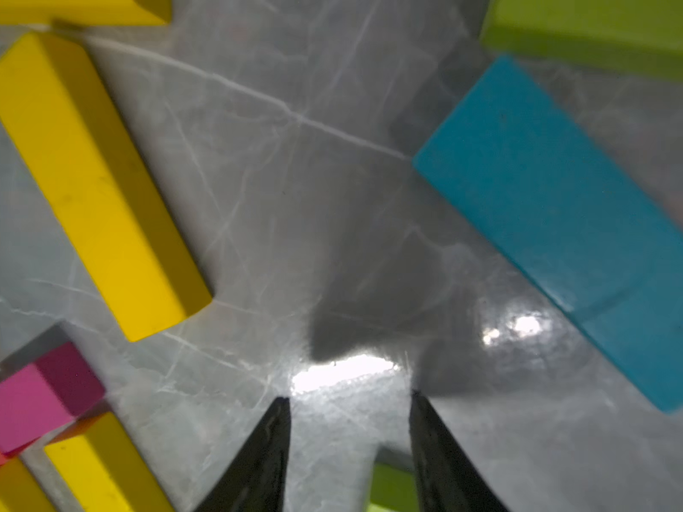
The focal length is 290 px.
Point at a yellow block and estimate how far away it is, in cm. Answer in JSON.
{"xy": [42, 86], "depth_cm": 8.7}
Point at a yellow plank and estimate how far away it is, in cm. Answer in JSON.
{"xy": [5, 489], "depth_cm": 15.7}
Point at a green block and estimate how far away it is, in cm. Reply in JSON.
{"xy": [674, 39], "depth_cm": 5.7}
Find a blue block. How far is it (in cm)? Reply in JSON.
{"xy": [509, 158], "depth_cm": 6.8}
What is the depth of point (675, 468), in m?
0.091
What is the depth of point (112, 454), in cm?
13.3
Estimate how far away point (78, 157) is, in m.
0.090
